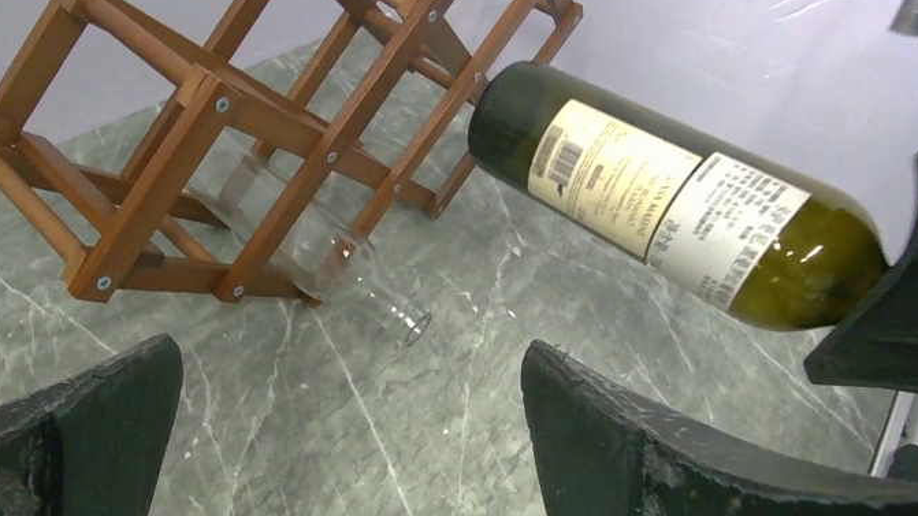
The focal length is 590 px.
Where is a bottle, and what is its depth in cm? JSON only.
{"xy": [755, 236], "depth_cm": 26.4}
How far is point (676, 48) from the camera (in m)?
0.600
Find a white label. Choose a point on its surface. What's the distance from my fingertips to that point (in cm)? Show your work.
Where the fingertips would meet: pixel (349, 349), depth ≈ 14.9 cm
White label: pixel (735, 207), depth ≈ 27.0 cm
Ahead = object depth - fingertip depth = 27.0 - 14.9 = 12.1 cm
Right of the fingertips ≈ 17.3 cm
Down from the fingertips ≈ -5.1 cm
Distance = √(ahead² + right² + down²) = √(12.1² + 17.3² + (-5.1)²) = 21.7 cm
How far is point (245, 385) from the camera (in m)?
0.432
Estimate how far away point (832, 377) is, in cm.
26.9
